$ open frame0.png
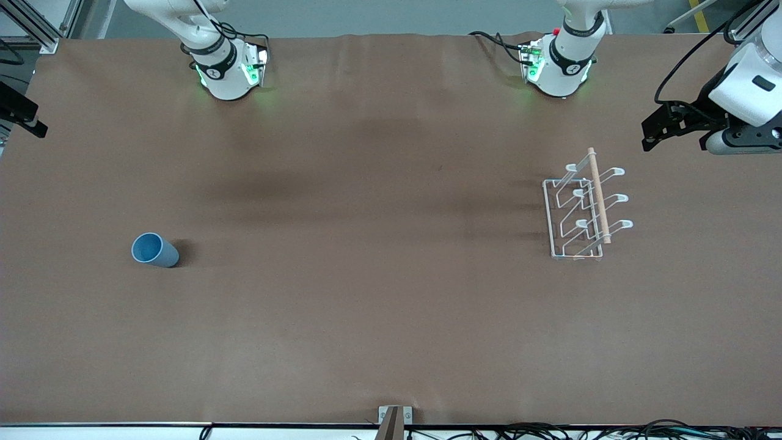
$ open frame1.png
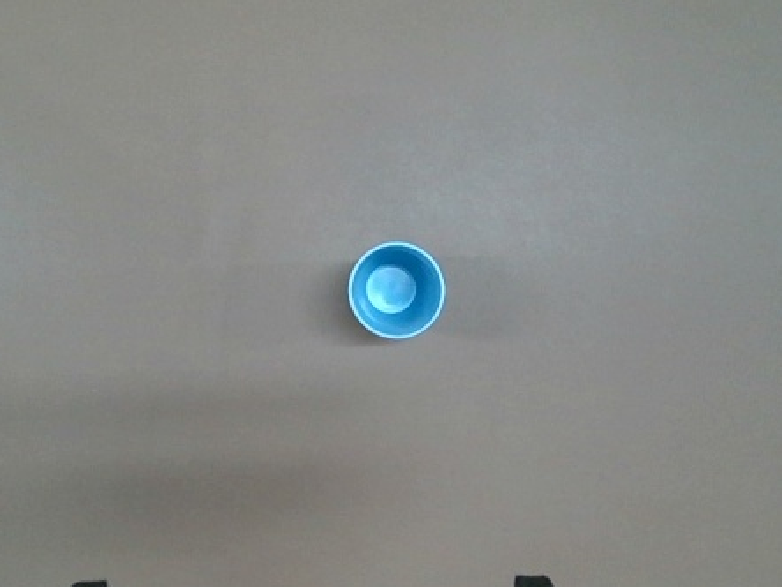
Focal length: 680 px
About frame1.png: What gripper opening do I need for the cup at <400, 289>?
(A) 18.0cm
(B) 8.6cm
B
